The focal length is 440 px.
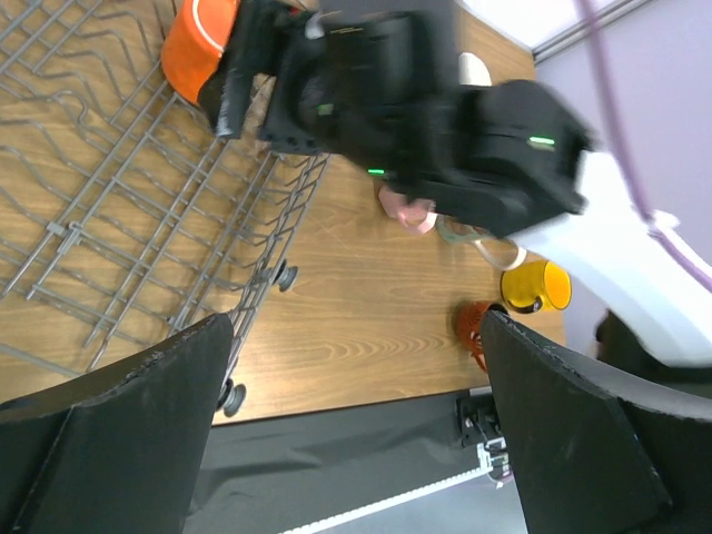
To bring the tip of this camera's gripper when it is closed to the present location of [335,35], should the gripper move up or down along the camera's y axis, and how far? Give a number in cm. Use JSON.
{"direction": "up", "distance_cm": 13.5}

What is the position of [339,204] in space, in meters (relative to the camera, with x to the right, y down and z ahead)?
(-0.022, -0.087, 0.576)

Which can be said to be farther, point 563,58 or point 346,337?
point 563,58

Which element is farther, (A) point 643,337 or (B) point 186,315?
(B) point 186,315

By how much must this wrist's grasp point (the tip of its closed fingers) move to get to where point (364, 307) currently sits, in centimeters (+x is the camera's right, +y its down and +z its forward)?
(1.3, 3.3, 42.6)

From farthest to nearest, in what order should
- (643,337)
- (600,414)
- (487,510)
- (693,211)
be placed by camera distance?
(693,211) > (487,510) > (643,337) > (600,414)

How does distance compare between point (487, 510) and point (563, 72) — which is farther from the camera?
point (563, 72)

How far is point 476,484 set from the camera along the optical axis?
0.651 metres

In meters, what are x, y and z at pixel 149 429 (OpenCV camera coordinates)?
(-0.046, 0.035, 0.095)

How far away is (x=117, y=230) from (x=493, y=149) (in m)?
0.351

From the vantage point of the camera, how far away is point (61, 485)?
0.222 ft

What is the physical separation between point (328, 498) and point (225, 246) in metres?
0.314

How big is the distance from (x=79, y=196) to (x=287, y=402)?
295 mm

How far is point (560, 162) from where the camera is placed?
23.4 centimetres

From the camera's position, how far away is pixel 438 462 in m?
0.610

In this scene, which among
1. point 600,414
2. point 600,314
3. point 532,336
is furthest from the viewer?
point 600,314

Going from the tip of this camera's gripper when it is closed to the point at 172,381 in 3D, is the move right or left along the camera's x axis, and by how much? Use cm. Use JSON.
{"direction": "left", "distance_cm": 4.3}

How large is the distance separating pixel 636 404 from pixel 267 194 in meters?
0.481

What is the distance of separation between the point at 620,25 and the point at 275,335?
0.948 meters

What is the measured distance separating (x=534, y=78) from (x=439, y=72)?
2.944ft

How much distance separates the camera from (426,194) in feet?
0.869

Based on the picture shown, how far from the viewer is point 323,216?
1.826ft

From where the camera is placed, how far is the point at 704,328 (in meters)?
0.293

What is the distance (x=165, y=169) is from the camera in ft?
1.455

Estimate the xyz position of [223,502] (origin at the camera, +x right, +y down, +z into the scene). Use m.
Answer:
(-0.134, 0.234, 0.431)

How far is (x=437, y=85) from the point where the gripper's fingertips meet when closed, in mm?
135

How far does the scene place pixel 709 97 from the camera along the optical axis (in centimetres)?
75.7
